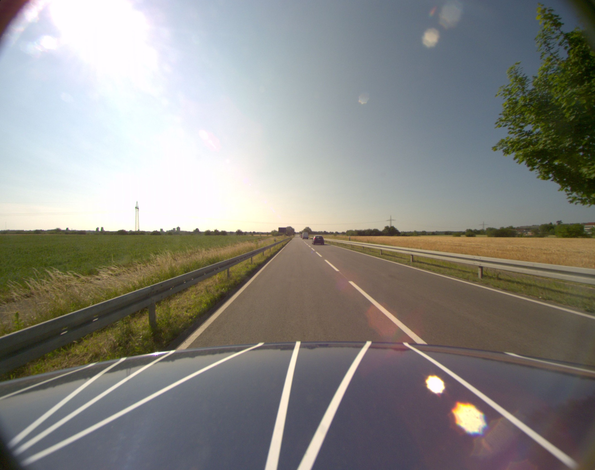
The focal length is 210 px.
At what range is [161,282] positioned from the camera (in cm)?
658

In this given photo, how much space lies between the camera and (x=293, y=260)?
1376 cm

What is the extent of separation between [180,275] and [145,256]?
14.9 metres

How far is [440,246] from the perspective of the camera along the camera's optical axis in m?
24.5

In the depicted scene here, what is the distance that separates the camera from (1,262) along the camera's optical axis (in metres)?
13.4

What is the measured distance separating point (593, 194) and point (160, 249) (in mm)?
29726

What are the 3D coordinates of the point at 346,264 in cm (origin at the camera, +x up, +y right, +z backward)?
(-147, 262, -1144)

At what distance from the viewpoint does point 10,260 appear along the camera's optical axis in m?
14.7

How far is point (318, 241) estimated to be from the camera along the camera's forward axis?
2970 cm

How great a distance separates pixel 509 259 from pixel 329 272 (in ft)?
51.3

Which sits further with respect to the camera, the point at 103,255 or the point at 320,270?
the point at 103,255

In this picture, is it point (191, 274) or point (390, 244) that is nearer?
point (191, 274)

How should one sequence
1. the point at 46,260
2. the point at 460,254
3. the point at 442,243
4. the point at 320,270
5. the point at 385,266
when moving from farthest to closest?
the point at 442,243
the point at 460,254
the point at 46,260
the point at 385,266
the point at 320,270

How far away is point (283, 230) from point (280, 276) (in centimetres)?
6078

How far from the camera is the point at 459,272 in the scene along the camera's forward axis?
8.75 metres

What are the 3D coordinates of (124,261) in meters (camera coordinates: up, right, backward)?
(-1.70, -12.39, -14.85)

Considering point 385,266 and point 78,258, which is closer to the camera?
point 385,266

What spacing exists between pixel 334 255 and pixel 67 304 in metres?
14.2

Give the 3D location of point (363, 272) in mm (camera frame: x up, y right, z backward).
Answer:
(-1507, 2769, -9002)

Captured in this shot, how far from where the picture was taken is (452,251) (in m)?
20.7

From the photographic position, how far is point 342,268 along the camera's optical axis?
10096mm

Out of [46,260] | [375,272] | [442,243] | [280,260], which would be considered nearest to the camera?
[375,272]

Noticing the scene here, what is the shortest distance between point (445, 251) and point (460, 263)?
16.9 metres
